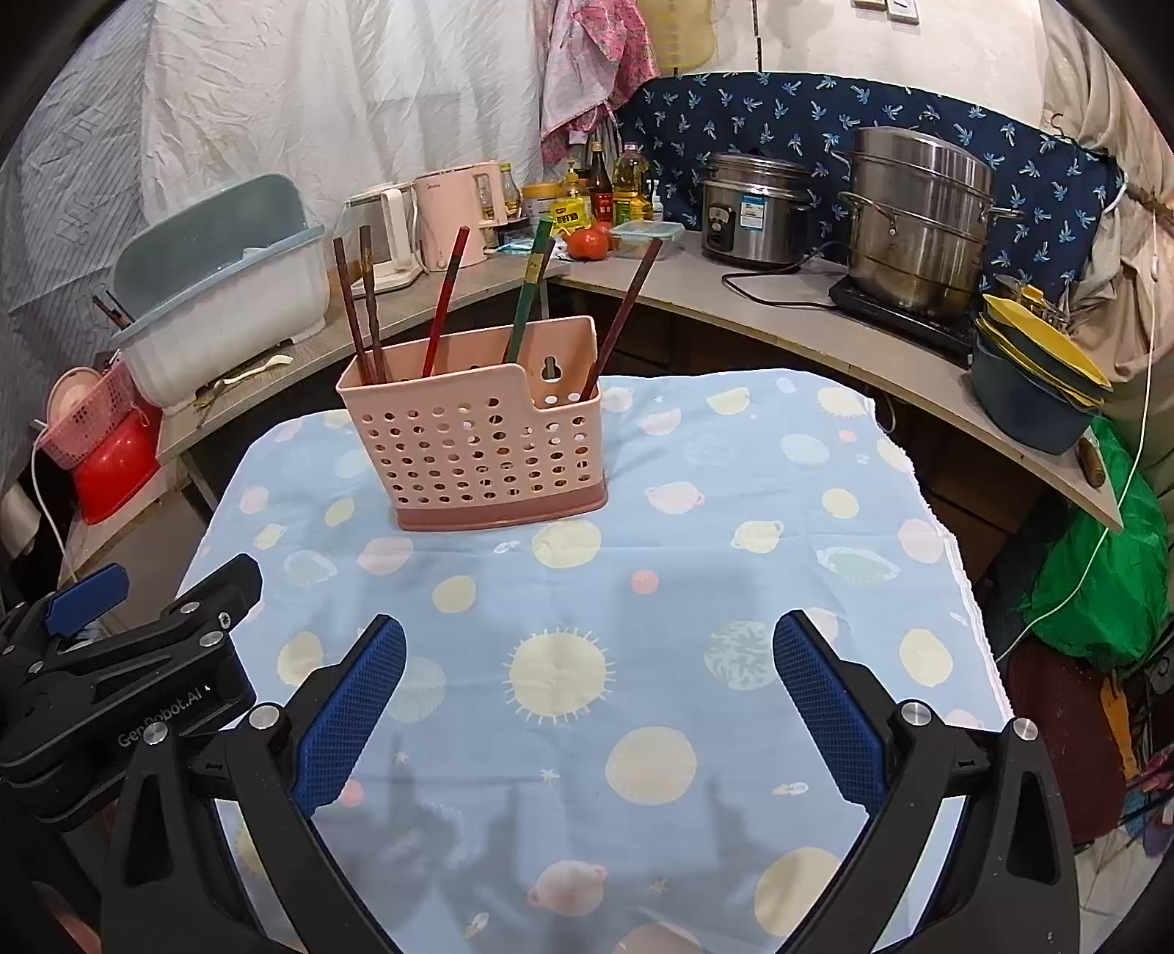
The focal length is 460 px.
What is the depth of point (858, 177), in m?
0.543
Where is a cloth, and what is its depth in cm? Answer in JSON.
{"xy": [588, 763], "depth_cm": 23.2}
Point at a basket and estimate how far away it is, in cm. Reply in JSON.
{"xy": [478, 445], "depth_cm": 32.1}
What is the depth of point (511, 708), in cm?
26.1
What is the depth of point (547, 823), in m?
0.205
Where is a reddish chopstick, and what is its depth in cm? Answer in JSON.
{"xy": [462, 236], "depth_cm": 27.8}
